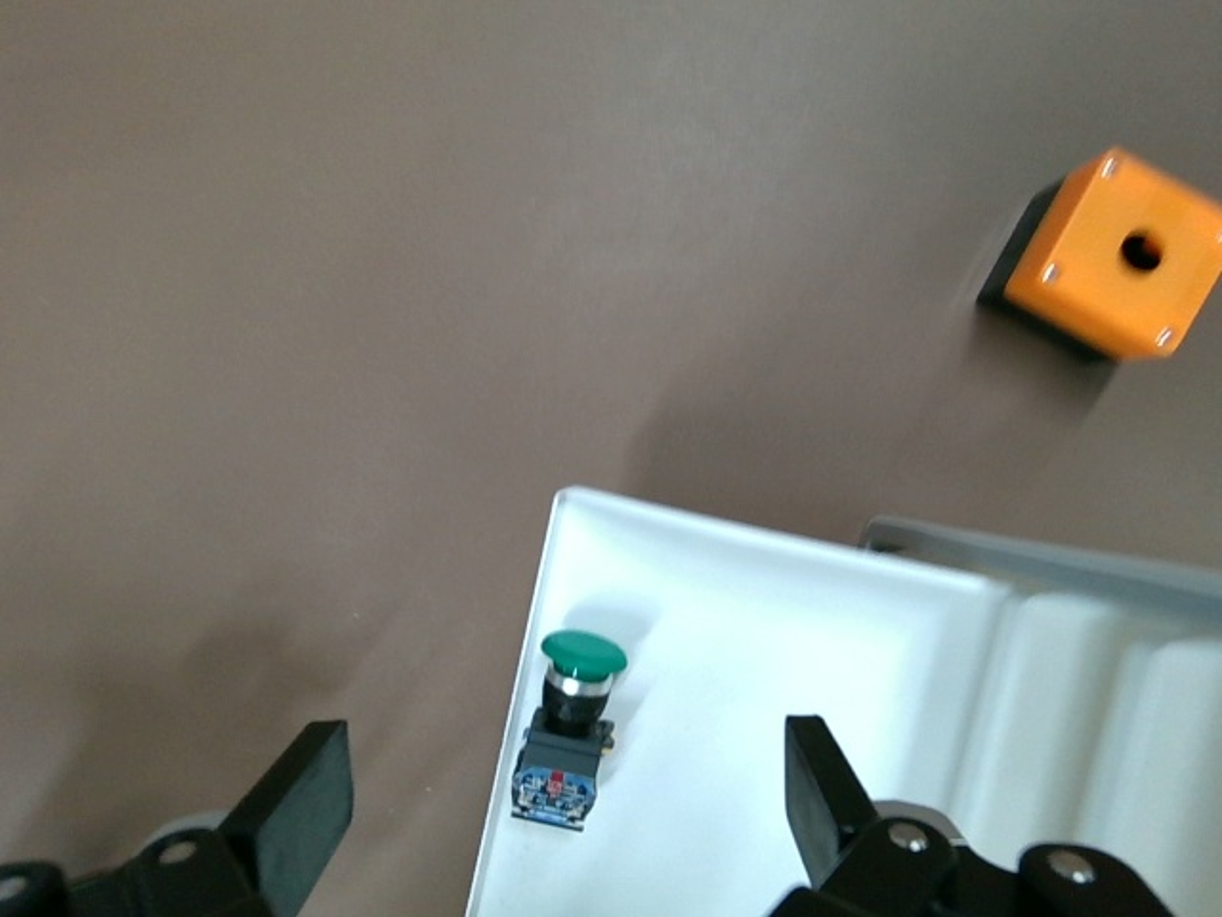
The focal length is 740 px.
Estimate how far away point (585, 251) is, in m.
0.414
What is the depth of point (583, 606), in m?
0.342
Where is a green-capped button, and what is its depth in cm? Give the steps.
Position in the image: (587, 658)
Endpoints: (548, 656), (625, 656)
Size in pixels = 625 - 548 = 77 px
Physical size: about 3.3 cm
Distance from the camera = focal length * physical size / size in pixels = 740 * 3.3 / 77 = 31.7 cm
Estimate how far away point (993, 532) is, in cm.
42.0
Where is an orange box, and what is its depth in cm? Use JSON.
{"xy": [1117, 266], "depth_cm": 35.3}
